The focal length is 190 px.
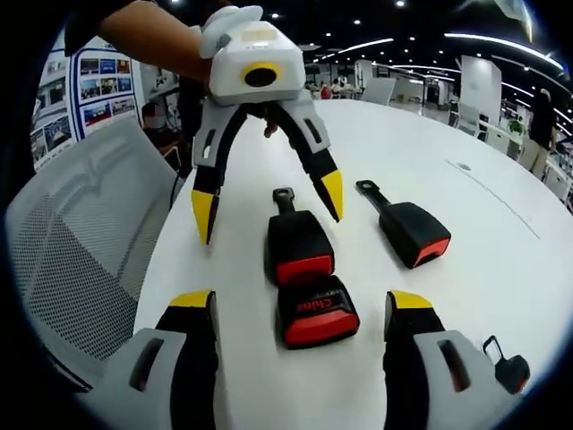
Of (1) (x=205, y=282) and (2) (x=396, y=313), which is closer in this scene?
(2) (x=396, y=313)

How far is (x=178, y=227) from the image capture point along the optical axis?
23.9 cm

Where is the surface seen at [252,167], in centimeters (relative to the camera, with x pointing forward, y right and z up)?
(36.9, -8.0, 8.5)

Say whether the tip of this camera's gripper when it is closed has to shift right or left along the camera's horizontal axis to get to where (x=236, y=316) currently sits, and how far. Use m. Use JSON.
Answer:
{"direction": "left", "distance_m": 0.050}

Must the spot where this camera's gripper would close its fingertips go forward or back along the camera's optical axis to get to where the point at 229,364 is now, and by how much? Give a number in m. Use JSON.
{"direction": "back", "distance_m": 0.025}

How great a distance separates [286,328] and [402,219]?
0.480 ft

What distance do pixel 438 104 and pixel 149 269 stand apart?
20.822 ft

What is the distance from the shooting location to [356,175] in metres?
0.304

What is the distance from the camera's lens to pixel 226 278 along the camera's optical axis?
0.168m

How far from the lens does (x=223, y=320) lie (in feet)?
0.434

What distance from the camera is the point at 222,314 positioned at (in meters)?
0.136

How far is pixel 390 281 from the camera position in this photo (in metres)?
0.145

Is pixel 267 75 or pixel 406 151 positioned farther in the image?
pixel 406 151

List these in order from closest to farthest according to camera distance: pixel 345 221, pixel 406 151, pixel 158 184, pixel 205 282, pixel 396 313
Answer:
pixel 396 313 < pixel 205 282 < pixel 345 221 < pixel 158 184 < pixel 406 151

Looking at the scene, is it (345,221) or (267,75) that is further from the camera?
(345,221)

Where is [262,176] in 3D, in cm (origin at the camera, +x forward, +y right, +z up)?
(33.5, -5.3, 6.1)

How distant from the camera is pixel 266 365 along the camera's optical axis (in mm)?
101

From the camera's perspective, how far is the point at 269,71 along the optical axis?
0.103 m

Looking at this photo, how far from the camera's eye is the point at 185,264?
18.3 cm

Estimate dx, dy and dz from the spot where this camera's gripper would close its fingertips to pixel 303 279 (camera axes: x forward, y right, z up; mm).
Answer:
(10, 4, 10)

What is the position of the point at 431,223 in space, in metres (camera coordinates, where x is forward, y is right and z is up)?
(0.152, 0.139, -0.013)

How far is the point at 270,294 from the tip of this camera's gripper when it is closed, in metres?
0.036

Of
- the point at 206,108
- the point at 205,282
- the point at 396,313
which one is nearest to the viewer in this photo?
the point at 396,313

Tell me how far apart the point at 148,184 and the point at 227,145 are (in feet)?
0.854

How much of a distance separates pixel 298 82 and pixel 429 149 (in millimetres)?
481

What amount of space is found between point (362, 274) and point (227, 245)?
146 mm

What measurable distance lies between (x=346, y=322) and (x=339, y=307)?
0.012 meters
